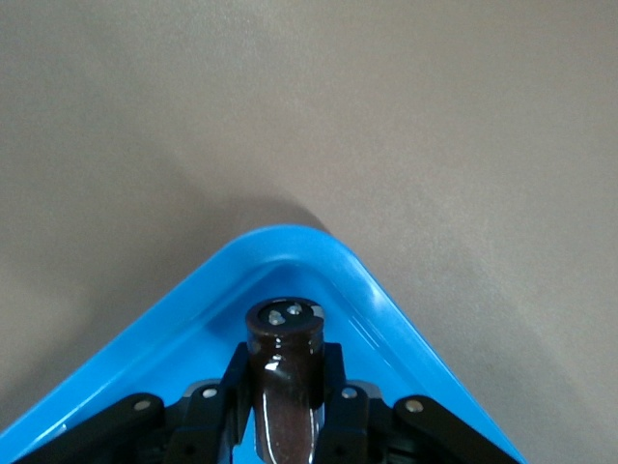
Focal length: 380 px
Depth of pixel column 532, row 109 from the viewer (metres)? 0.161 m.
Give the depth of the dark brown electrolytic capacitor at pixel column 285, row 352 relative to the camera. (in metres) 0.127 m.
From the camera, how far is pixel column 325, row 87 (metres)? 0.157 m.
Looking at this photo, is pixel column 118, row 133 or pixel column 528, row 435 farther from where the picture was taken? Pixel column 528, row 435.
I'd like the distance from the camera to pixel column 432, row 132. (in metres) 0.162 m.
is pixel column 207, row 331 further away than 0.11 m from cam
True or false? True.
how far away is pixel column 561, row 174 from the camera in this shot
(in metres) 0.168 m.
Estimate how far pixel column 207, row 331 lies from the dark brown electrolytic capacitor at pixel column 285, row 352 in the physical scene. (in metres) 0.056 m.
